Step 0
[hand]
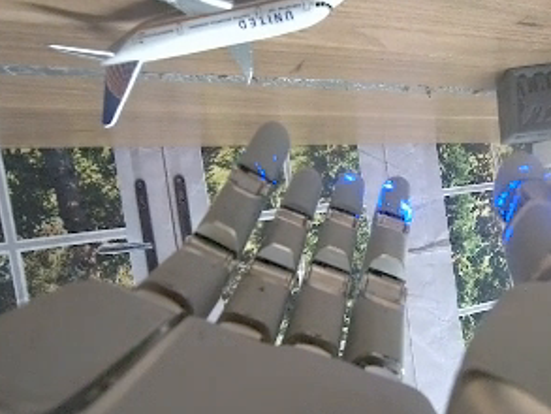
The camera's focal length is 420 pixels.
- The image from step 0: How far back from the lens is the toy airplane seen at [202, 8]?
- Roughly 0.215 metres.
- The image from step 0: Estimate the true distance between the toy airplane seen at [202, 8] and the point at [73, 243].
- Roughly 0.431 metres.
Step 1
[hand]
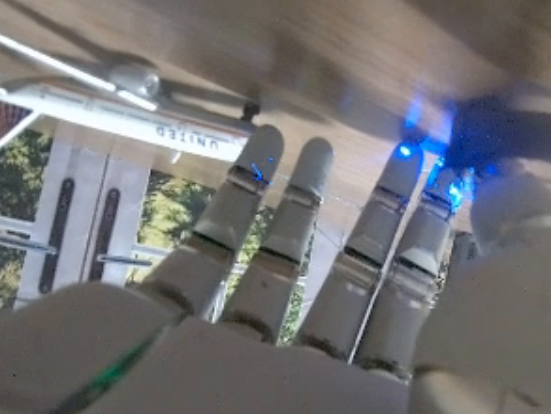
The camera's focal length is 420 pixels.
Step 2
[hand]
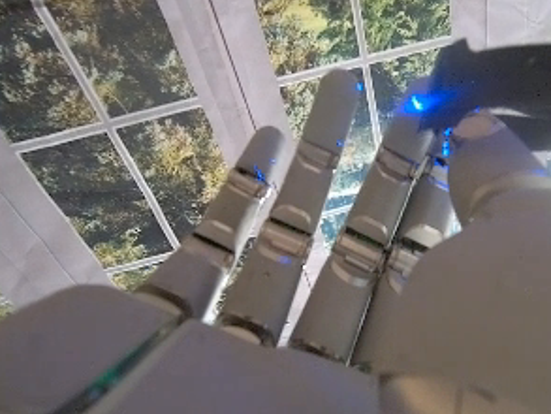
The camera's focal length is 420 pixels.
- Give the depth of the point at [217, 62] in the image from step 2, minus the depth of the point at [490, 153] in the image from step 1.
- 0.413 metres.
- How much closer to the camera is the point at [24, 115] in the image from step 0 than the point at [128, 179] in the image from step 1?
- 0.136 metres.
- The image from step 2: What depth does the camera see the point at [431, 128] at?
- Roughly 0.120 metres.
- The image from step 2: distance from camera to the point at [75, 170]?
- Roughly 0.624 metres.
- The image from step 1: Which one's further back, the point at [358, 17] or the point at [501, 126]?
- The point at [501, 126].
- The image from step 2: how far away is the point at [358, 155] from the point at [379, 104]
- Roughly 0.073 metres.
